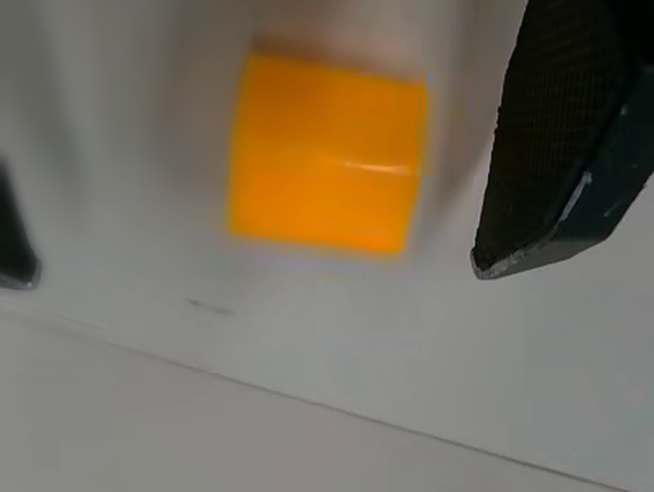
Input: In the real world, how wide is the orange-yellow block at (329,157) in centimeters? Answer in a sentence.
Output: To fit around the orange-yellow block at (329,157), the fingers should spread 3.0 centimeters.
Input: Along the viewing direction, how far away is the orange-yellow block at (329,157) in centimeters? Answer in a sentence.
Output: From the viewpoint of this photo, the orange-yellow block at (329,157) is 9.9 centimeters away.
